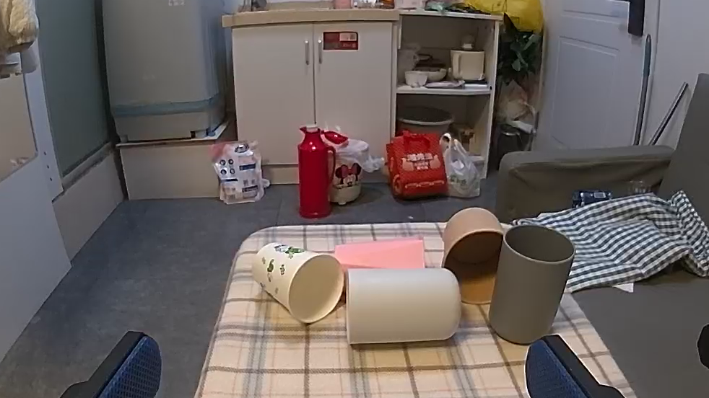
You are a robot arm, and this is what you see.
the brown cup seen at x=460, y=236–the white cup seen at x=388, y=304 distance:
12 centimetres
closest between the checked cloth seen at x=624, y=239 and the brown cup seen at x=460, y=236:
the brown cup
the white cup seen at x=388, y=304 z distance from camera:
38 centimetres
